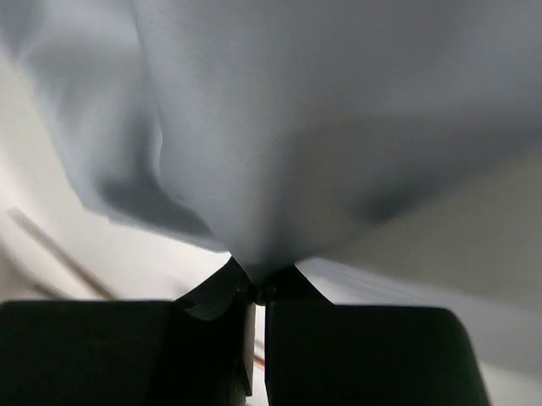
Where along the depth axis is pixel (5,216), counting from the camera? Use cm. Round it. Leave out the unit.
41

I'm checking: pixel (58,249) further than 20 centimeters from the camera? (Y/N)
Y

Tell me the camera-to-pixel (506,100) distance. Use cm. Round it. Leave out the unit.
8

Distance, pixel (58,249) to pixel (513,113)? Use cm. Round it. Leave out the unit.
41

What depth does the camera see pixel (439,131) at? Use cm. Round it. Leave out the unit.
9

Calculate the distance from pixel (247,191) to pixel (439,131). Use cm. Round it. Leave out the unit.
7

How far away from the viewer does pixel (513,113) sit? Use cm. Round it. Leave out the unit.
8

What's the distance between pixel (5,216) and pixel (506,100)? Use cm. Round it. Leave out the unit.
52

